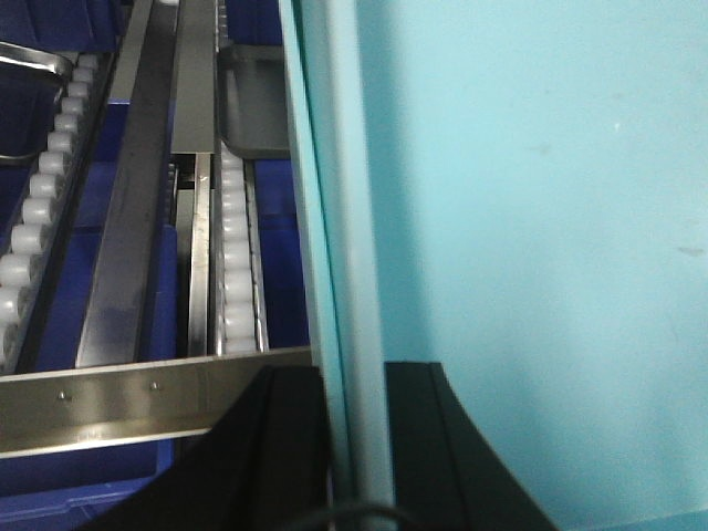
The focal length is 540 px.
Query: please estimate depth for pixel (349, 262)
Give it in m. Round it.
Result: 0.11
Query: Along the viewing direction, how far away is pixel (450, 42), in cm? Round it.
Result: 21
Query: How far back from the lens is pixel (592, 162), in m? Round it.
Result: 0.21
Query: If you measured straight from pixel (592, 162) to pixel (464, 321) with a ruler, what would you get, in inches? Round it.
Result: 3
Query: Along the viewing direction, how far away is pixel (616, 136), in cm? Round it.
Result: 21
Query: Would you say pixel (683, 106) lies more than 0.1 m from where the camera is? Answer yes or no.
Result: Yes.
